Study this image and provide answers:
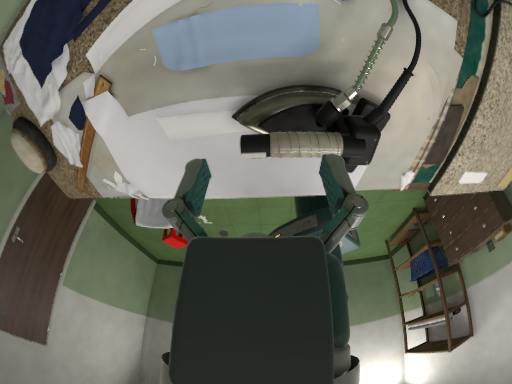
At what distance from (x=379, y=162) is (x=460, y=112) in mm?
329

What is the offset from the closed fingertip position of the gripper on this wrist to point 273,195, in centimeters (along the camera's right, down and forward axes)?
(4.1, 2.7, 38.8)

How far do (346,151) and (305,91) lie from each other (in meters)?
0.123

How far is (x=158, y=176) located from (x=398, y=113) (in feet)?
1.911

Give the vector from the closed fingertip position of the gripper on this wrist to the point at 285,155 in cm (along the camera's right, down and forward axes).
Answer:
(3.3, -3.0, 12.9)

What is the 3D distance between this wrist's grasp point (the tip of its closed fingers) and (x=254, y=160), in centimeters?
30.3

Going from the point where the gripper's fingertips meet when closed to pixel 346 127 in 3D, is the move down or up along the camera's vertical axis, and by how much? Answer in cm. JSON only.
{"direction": "up", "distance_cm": 7.3}

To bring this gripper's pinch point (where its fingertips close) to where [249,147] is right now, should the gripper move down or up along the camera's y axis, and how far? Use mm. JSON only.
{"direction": "up", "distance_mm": 39}

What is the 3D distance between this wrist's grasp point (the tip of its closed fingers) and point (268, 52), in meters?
0.234

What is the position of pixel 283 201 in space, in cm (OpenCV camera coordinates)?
(25.8, 8.9, 180.4)

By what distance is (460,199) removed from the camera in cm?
106.9

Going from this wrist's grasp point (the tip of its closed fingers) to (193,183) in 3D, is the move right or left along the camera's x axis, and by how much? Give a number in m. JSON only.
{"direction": "left", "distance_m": 0.039}

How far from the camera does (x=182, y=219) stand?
8.7 cm

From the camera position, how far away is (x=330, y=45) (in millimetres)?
225

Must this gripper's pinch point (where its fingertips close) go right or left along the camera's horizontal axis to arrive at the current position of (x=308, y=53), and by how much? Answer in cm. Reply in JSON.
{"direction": "right", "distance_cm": 7.7}

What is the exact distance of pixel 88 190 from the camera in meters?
0.530

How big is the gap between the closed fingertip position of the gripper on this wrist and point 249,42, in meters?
0.238

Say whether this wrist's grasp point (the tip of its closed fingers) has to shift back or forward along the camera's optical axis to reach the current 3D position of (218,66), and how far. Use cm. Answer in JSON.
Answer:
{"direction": "forward", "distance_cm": 14.5}

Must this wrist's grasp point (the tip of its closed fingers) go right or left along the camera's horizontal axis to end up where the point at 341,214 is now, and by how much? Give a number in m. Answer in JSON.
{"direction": "right", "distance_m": 0.034}

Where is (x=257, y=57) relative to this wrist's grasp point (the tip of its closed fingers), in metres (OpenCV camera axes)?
(-0.003, -0.192, 0.132)
